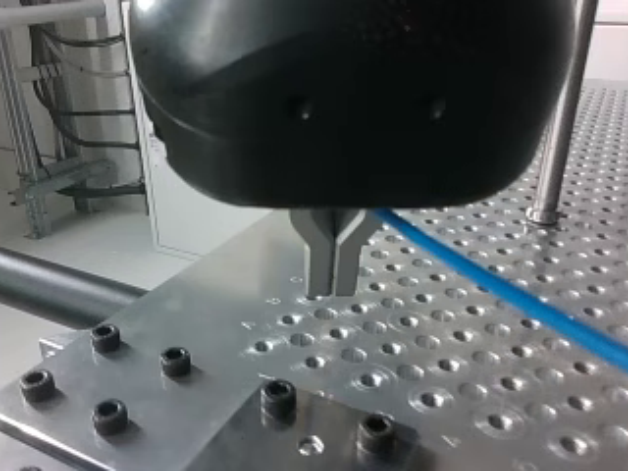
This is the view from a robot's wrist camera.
closer one (the spot at [85, 210], the spot at [417, 346])	The spot at [417, 346]
the spot at [12, 440] depth	16.3 cm
greater camera distance (the spot at [407, 261], the spot at [387, 360])	The spot at [407, 261]
depth to the spot at [464, 214]	32.5 cm
the spot at [12, 440] / the spot at [387, 360] distance	11.8 cm
the spot at [507, 248] camera depth	28.7 cm
